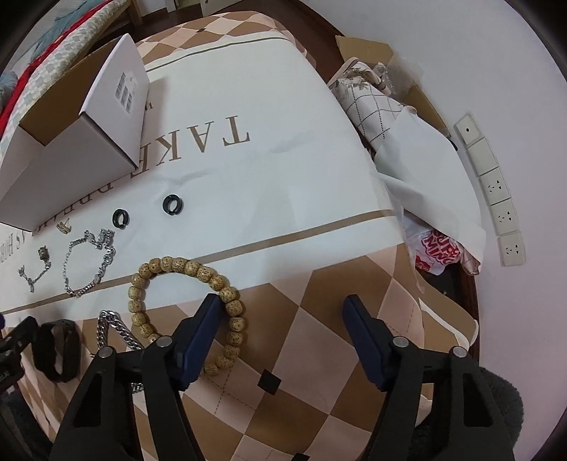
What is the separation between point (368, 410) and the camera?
0.113 metres

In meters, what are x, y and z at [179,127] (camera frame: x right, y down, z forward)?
(-0.080, -0.089, 0.142)

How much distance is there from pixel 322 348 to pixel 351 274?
4.9 cm

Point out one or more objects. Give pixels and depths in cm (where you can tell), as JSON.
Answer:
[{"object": "wooden bead bracelet", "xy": [188, 268]}, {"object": "open cardboard box", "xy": [71, 142]}, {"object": "thick chain", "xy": [119, 328]}, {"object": "red-printed bag", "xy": [439, 248], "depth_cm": 41.8}, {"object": "chain bracelet", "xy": [89, 262]}]

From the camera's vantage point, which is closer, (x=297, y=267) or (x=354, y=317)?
(x=354, y=317)

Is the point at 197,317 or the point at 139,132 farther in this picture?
the point at 139,132

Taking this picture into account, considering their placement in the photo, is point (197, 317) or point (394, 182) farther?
point (394, 182)

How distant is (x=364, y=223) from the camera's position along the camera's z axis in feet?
0.440

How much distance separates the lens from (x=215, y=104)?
5.80 inches

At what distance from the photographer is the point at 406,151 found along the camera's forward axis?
436 millimetres

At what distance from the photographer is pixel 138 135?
0.132m

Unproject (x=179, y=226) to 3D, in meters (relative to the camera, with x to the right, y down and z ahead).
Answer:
(-0.066, -0.010, 0.129)

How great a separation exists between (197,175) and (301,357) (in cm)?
13.4

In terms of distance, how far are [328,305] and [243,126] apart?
136 millimetres

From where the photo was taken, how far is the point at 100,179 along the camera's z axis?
0.397 feet

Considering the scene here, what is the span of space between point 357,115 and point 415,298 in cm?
52.5

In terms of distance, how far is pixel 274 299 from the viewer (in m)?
0.125

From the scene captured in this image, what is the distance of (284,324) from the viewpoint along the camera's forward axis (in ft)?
0.401
